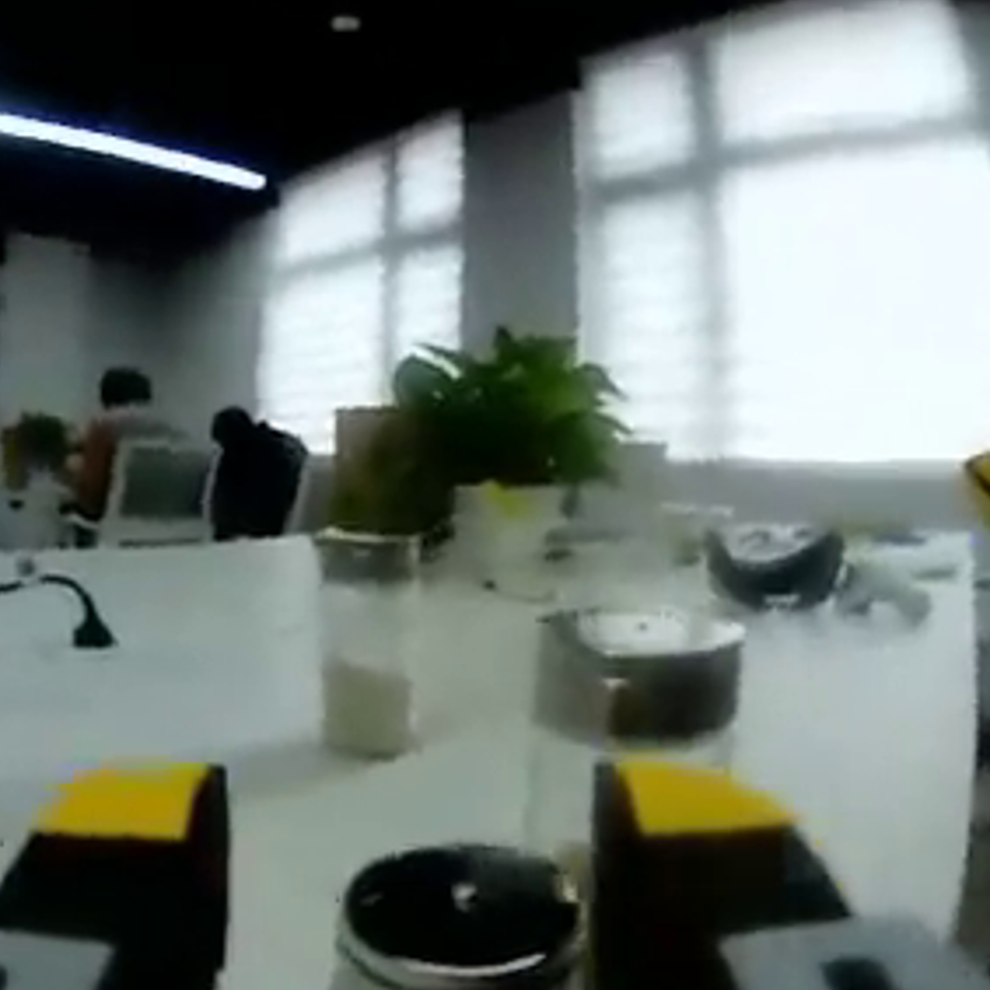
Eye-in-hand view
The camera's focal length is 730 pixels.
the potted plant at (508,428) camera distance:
1062 millimeters.
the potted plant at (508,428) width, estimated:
330 millimeters.
